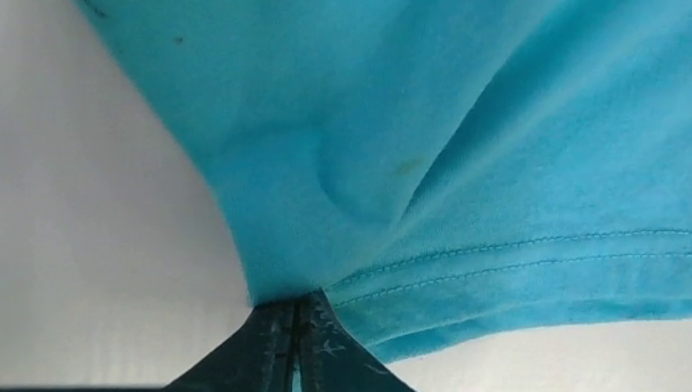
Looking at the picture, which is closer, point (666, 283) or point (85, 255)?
point (85, 255)

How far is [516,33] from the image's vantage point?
12.7 cm

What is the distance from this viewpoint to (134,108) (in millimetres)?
128

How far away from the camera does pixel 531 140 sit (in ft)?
0.465

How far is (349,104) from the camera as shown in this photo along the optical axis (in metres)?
0.132

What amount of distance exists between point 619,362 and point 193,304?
0.420ft

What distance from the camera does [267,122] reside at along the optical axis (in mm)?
133

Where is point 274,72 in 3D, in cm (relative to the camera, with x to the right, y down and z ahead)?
(-1.6, -2.7, 12.8)

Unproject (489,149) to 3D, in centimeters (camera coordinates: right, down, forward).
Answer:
(3.3, -1.1, 13.8)

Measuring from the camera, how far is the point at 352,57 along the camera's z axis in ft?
0.420

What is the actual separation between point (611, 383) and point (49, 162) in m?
0.173

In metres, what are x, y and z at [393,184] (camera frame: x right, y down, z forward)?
(0.011, -0.003, 0.134)

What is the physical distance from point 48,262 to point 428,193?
0.320 feet

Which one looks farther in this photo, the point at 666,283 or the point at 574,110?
the point at 666,283

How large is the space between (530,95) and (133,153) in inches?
3.66

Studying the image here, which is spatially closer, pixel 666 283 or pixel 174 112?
pixel 174 112

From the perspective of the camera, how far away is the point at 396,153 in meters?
0.132

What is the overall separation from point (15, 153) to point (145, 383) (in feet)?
0.238

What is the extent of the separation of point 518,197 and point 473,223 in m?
0.013

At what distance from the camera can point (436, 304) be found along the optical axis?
0.506ft

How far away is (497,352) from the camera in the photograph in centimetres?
16.9
